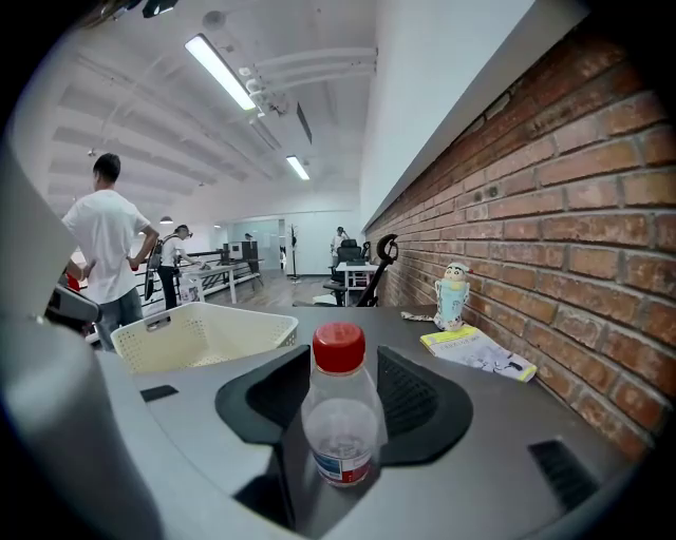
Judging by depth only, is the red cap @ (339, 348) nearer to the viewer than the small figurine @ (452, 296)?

Yes

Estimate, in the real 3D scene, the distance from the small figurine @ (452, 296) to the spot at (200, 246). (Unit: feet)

21.3 feet

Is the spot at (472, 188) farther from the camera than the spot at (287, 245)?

No

